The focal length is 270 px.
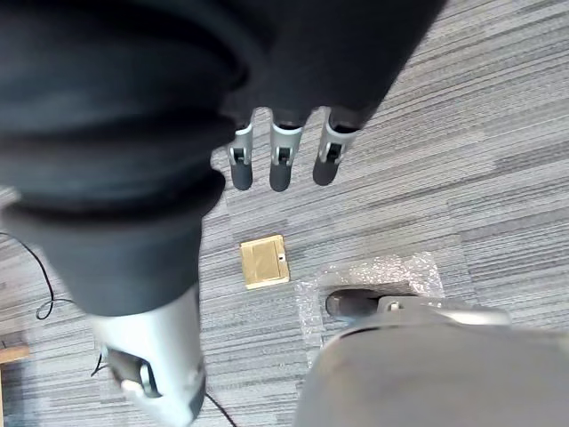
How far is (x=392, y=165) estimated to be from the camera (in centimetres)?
59.0

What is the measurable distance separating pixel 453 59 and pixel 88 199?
77.0 centimetres

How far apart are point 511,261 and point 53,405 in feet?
4.13

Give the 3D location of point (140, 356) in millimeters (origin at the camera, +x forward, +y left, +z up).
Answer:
(66, 34, -32)

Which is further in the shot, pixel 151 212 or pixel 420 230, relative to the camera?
pixel 420 230

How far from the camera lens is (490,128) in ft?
1.80

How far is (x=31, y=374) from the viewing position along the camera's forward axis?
0.84 metres

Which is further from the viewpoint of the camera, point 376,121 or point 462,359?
point 376,121

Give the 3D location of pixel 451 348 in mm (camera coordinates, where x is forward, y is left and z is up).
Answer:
(216, -141, -100)

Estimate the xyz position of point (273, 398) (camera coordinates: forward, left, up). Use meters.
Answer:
(0.614, 0.008, -0.397)

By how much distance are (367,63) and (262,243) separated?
60.3cm

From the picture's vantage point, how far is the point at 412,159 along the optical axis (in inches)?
22.83

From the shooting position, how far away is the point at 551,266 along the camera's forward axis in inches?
19.81

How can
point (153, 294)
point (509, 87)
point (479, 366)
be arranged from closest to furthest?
1. point (153, 294)
2. point (479, 366)
3. point (509, 87)

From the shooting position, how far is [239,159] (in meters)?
0.13

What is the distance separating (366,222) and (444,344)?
1.280 feet

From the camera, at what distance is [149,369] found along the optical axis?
0.07m

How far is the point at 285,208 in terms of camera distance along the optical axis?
25.47 inches

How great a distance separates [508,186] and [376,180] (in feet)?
0.82

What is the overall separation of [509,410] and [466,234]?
0.48 m

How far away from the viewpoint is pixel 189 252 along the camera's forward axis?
5.8cm

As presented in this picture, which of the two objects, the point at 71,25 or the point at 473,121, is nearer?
the point at 71,25

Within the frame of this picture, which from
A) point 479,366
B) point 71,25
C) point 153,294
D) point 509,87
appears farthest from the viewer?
point 509,87
